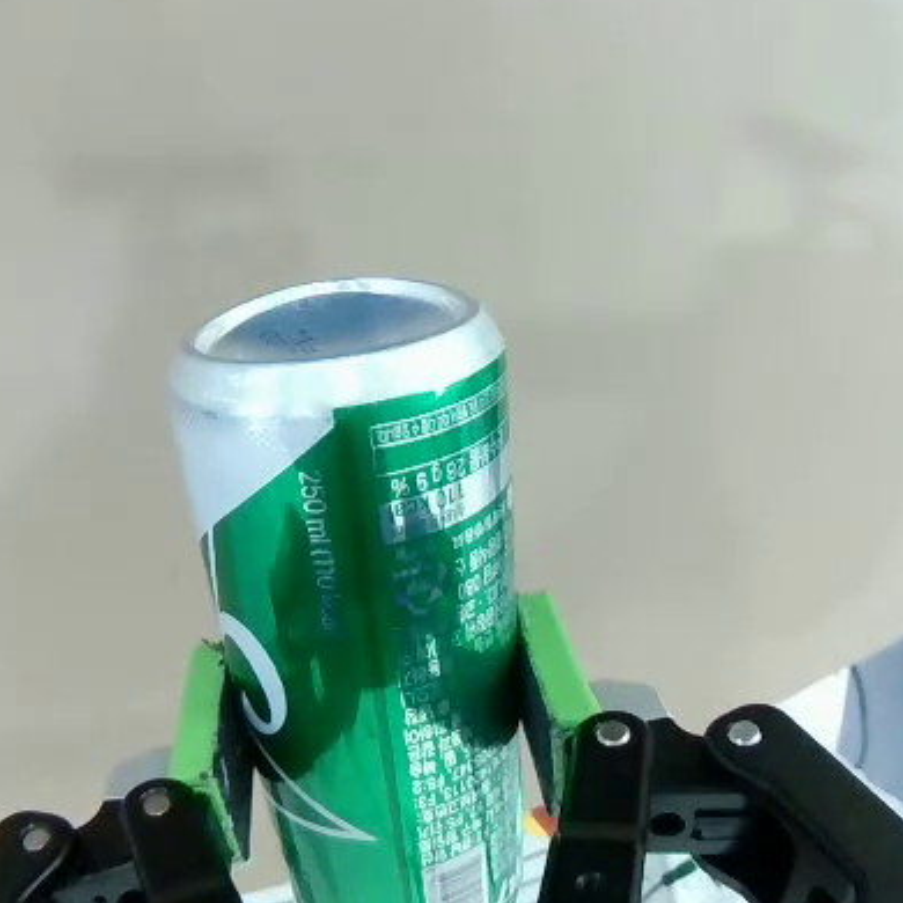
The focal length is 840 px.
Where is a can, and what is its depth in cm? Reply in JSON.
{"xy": [341, 406], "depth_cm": 10.4}
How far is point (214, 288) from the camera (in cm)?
32.5
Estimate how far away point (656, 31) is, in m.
0.375
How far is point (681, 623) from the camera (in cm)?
44.8
